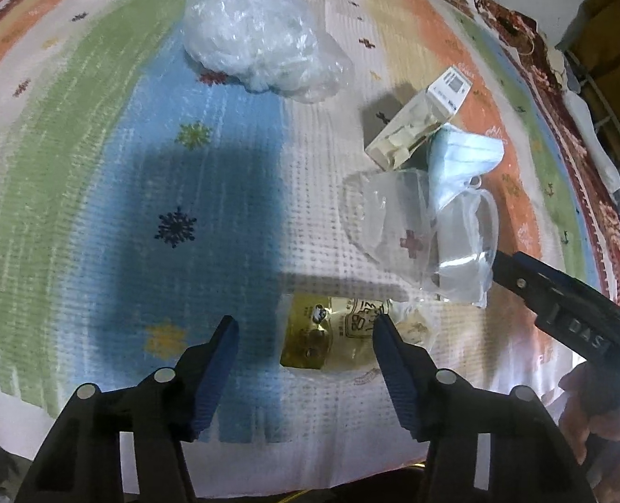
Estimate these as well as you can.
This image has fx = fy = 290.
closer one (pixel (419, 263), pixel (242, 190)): pixel (242, 190)
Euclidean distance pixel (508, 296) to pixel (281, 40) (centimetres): 27.1
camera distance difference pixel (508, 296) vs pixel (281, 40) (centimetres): 7.8
